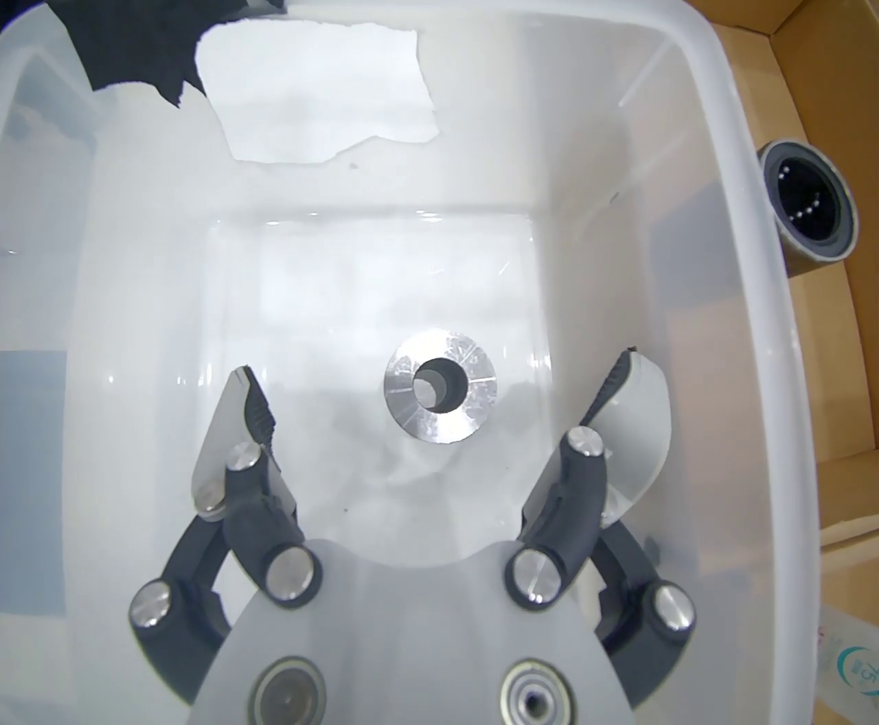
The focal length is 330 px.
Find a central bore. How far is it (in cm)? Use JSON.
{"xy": [441, 384], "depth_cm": 11.5}
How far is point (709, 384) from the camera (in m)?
0.083
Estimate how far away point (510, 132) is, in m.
0.124
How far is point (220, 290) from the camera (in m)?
0.159
